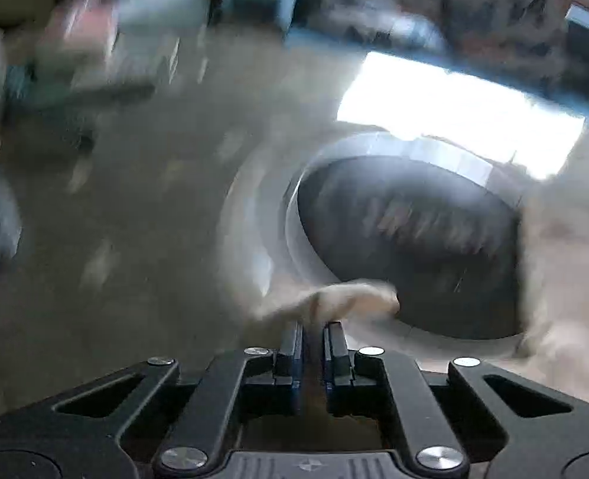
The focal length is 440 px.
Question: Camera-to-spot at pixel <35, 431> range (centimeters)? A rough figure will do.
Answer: 7 cm

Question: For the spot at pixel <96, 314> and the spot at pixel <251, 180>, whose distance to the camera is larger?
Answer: The spot at pixel <251, 180>

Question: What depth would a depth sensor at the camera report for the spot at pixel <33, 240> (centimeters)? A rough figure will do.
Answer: 25 cm

